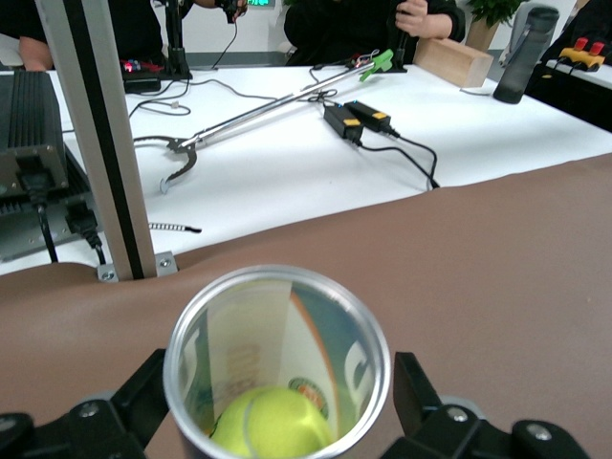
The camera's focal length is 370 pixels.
Relative move from jaws to the metal post at (96, 144)? Roughly is fine.
Answer: left 6 inches / up 5 inches / forward 5 inches
Per the end effector's camera, does it need to go up or down to point at the can at (277, 330)?
Answer: up
